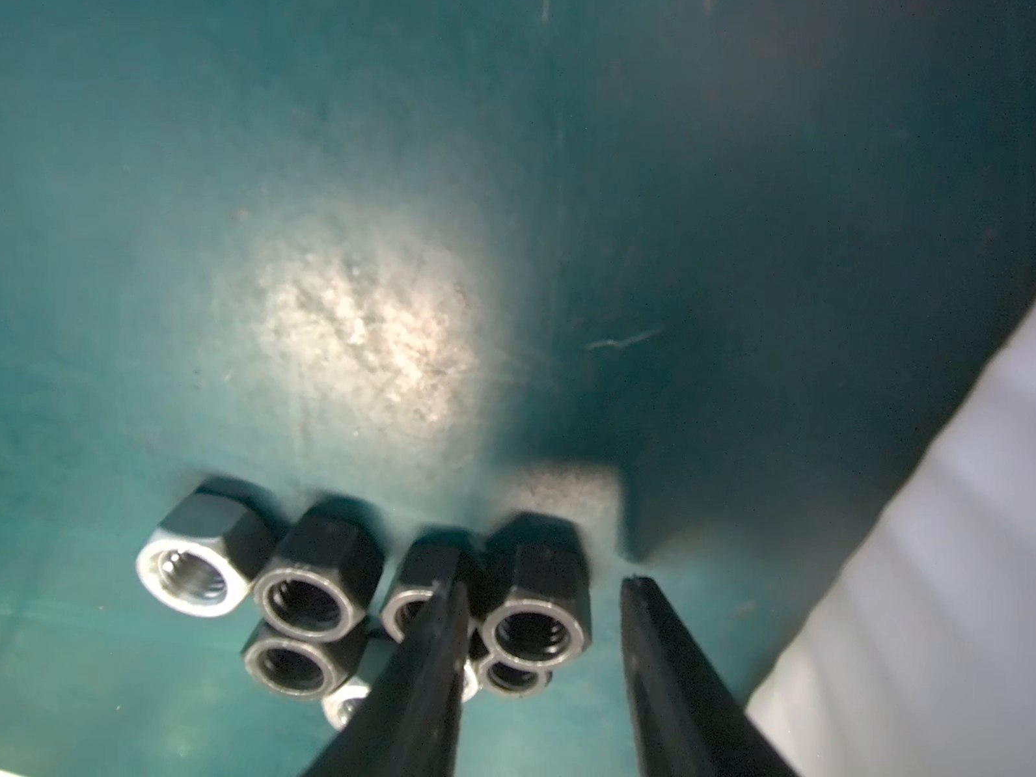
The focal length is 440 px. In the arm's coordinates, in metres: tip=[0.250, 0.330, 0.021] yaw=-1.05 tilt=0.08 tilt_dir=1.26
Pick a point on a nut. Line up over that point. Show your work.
Nut: pixel (533, 628)
Going straight down, the gripper lands at: (536, 614)
Gap right in the image ≈ -0.001 m
Gap up in the image ≈ -0.004 m
Image right, in the arm's axes = (cos(yaw), sin(yaw)) = (cos(-1.05), sin(-1.05)) = (0.498, -0.867)
Image up, in the arm's axes = (-sin(yaw), cos(yaw)) = (0.867, 0.498)
Move = gap right × image right + gap up × image up = -0.001 × (0.498, -0.867) + (-0.004) × (0.867, 0.498) = (-0.004, -0.001) m
New position = tip + move = (0.250, 0.330) + (-0.004, -0.001) = (0.246, 0.329) m
Length of the move = √((-0.004)² + (-0.001)²) = 0.004 m
Lined up already (within 0.02 m)? 0.004 < 0.02, so yes
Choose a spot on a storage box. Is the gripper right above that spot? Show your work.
Storage box: pixel (994, 537)
Going straight down, the gripper lands at: (536, 614)
Gap right in the image ≈ 0.084 m
Gap up in the image ≈ 0.027 m
Image right, in the arm's axes = (cos(yaw), sin(yaw)) = (cos(-1.05), sin(-1.05)) = (0.498, -0.867)
Image up, in the arm's axes = (-sin(yaw), cos(yaw)) = (0.867, 0.498)
Move = gap right × image right + gap up × image up = 0.084 × (0.498, -0.867) + 0.027 × (0.867, 0.498) = (0.065, -0.059) m
New position = tip + move = (0.250, 0.330) + (0.065, -0.059) = (0.315, 0.271) m
Length of the move = √(0.065² + (-0.059)²) = 0.088 m
Lined up (within 0.02 m)? 0.088 ≥ 0.02, so no
